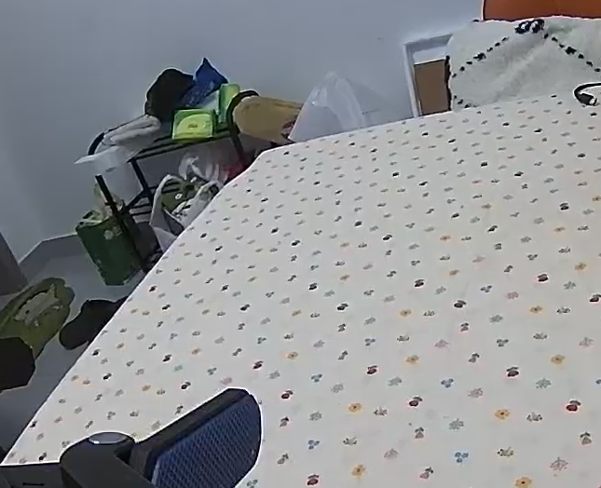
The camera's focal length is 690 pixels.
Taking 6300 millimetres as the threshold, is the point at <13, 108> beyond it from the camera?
No.
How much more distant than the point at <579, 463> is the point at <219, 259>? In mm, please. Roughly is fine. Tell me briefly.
342 millimetres behind.
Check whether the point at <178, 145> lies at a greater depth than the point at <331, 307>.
Yes.
